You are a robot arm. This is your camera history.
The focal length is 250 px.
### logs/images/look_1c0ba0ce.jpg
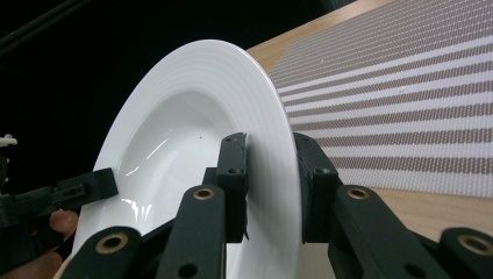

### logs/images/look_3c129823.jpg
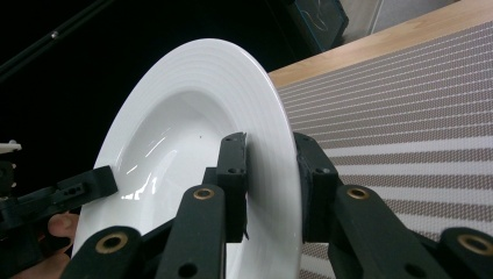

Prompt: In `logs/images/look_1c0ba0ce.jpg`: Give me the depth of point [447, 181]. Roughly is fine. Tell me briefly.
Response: 145 mm from the camera.

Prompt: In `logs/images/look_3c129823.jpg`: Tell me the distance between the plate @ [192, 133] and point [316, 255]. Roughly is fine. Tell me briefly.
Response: Somewhere around 139 mm.

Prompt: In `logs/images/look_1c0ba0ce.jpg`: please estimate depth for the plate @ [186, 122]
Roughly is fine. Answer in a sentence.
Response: The depth is 182 mm.

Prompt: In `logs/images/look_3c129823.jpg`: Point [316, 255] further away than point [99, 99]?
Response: no

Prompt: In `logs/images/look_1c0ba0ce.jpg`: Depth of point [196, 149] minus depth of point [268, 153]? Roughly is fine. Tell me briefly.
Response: Roughly 91 mm.

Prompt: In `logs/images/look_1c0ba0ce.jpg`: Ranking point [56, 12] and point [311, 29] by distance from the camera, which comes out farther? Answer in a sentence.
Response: The more distant is point [56, 12].

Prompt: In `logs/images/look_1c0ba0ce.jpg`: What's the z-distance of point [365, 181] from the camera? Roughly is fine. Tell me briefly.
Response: 176 mm from the camera.

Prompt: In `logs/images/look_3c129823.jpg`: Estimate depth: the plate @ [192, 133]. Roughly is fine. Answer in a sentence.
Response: It's 177 mm away.

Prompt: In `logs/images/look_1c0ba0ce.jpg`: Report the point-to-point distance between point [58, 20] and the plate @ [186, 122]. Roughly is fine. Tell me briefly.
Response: 1005 mm or so.

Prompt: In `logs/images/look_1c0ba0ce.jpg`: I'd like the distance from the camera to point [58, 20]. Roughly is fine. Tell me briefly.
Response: Somewhere near 872 mm.

